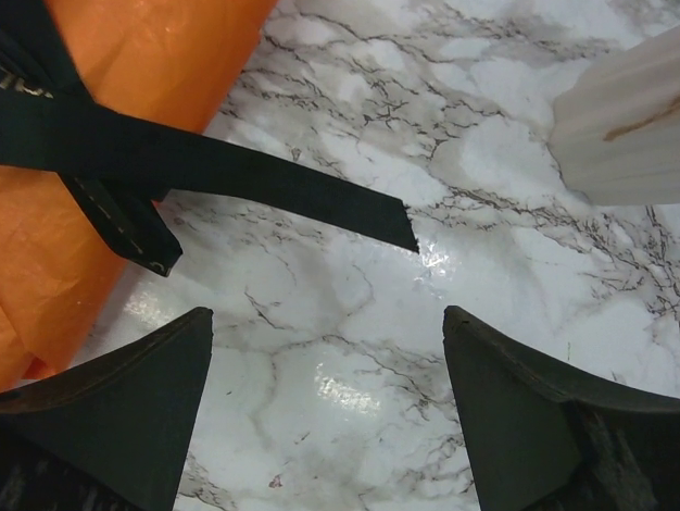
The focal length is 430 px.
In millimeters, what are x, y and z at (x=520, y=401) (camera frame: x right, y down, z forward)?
(36, 29, 83)

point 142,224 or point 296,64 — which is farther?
point 296,64

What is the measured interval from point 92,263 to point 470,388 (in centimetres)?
15.7

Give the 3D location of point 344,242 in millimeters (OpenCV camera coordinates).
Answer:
(3, -7, 234)

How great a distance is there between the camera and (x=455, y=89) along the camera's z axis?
0.235 meters

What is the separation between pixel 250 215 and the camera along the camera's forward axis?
225 mm

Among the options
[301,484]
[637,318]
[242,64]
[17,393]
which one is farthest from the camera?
[637,318]

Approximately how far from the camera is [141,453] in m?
0.097

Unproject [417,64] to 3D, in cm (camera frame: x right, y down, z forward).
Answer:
(4.2, -10.3, 23.1)

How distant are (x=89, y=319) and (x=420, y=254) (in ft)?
0.556

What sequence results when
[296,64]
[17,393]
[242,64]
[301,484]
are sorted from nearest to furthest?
[17,393] → [242,64] → [296,64] → [301,484]

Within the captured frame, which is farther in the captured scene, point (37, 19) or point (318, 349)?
point (318, 349)

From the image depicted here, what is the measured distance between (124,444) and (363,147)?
0.182m

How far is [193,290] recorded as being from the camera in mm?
224

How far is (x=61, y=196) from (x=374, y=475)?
216mm

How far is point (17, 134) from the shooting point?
0.144 meters

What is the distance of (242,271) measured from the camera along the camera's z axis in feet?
0.745

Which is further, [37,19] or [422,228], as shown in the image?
[422,228]

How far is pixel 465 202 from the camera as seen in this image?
24.2 centimetres

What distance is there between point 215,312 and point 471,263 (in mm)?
146

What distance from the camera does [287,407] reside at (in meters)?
0.237

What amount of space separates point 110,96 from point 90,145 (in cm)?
2.0

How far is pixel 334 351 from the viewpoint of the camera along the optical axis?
0.238 m
